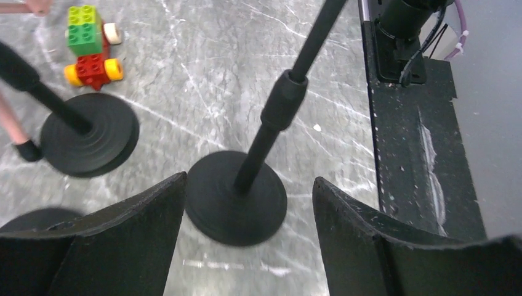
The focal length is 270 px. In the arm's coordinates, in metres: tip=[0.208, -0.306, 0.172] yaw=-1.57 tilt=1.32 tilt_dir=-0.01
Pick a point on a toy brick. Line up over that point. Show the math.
Toy brick: pixel (85, 37)
Spot straight below the gripper: (250, 222)
Error right in the image ≈ -0.207 m
Error up in the image ≈ 0.213 m
Image right, in the arm's axes = (cos(yaw), sin(yaw)) = (cos(-1.57), sin(-1.57)) = (0.001, -1.000)
Image up, in the arm's axes = (-sin(yaw), cos(yaw)) = (1.000, 0.001)
Move = error right * image right + error up * image up = -0.207 * (0.001, -1.000) + 0.213 * (1.000, 0.001) = (0.213, 0.207) m
Goal = tip + move = (0.208, -0.306) + (0.213, 0.207) = (0.421, -0.099) m
Length of the move = sqrt(0.213^2 + 0.207^2) = 0.297 m
Already lined up (within 0.02 m)? 0.297 >= 0.02, so no
